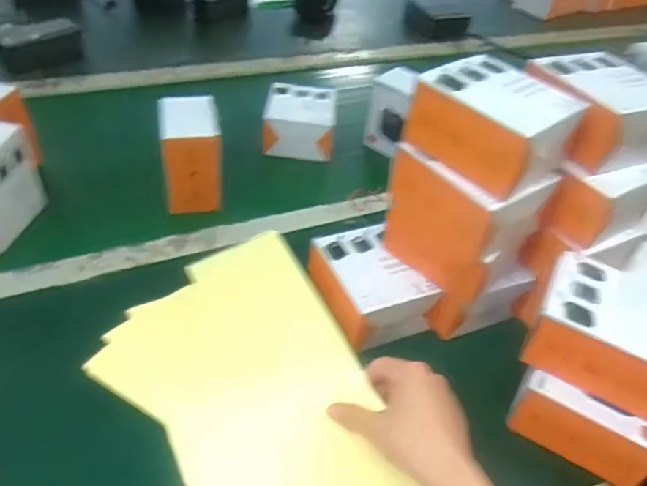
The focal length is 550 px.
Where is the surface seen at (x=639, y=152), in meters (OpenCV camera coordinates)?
(0.293, -0.084, 0.512)

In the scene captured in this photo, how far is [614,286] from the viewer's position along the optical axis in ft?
1.58

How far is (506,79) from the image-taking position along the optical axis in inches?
18.82

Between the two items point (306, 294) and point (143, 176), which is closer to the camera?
point (306, 294)

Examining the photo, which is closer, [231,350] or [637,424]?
[637,424]

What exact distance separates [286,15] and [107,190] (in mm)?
678

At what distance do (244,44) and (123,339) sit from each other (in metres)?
0.89

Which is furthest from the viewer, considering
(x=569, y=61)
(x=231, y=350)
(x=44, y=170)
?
(x=44, y=170)

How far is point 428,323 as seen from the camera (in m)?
0.58

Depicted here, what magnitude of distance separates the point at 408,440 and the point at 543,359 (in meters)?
0.14

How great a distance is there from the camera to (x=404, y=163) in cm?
50.8

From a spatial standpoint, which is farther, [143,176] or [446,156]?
[143,176]

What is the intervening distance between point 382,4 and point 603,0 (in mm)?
603

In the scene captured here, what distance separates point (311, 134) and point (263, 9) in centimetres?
57.6

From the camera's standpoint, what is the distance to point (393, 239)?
56.8 centimetres

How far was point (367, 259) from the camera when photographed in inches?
22.56

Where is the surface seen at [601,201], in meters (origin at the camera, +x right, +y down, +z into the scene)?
(0.244, -0.036, 0.485)

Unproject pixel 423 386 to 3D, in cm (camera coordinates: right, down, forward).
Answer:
(8.0, 11.5, 44.2)

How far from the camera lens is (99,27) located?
4.083 ft

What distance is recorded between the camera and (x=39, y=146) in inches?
28.74

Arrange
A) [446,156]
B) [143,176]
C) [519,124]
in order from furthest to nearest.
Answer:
[143,176]
[446,156]
[519,124]

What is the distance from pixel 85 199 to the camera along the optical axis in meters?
0.80

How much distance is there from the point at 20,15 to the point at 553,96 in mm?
1198
